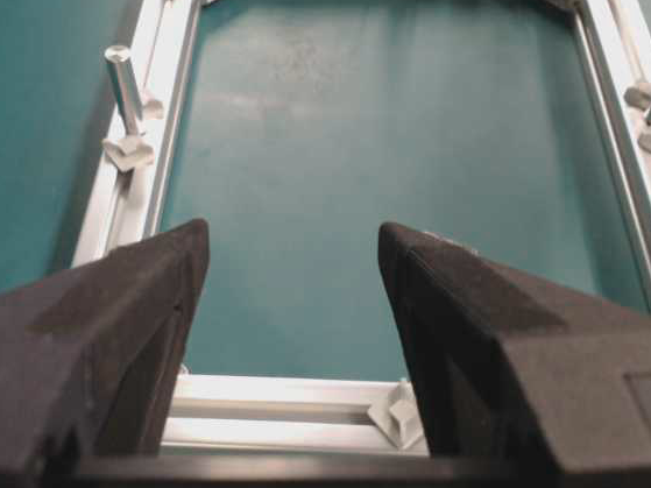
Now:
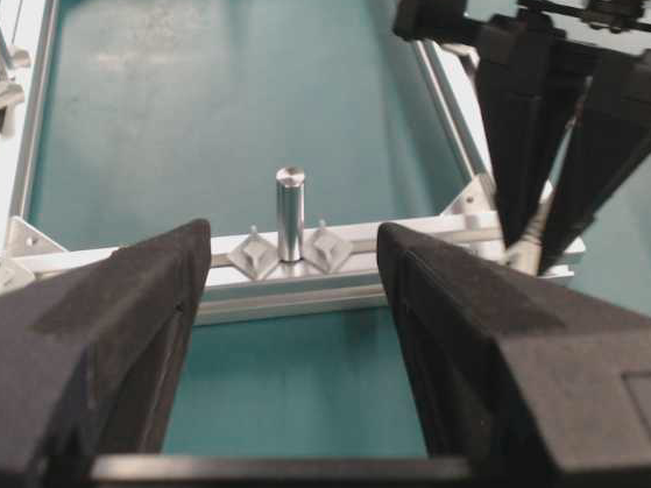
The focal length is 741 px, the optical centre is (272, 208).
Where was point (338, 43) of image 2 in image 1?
[508, 111]
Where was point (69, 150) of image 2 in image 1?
hidden
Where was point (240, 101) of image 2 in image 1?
[388, 176]
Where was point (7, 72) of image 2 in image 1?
[138, 125]
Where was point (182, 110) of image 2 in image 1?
[322, 179]
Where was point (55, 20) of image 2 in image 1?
[192, 49]
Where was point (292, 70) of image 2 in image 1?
[452, 141]
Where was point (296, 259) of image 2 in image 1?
hidden
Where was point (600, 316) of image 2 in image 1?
on the gripper
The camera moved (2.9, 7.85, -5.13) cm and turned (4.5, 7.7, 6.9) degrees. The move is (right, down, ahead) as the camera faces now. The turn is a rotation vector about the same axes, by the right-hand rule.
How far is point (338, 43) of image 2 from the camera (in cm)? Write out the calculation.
Same point in image 1: (508, 111)
Lens distortion: small
Without the rotation = (508, 111) rotated by (-4.5, -7.7, -6.9) degrees = (392, 151)
Parallax in y = 151 - 43 = 108 px
Pixels from centre = 151 - 208 = -57 px
Depth = (focal length · move down - pixels from centre · move ahead) / parallax = (741 · 7.85 - (-57) · (-5.13)) / 108 = (5816.85 - 292.41) / 108 = 5524.44 / 108 = 51.2 cm
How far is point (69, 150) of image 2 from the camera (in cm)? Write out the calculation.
Same point in image 1: hidden, so can't triangulate
Estimated depth ≈ 44.4 cm
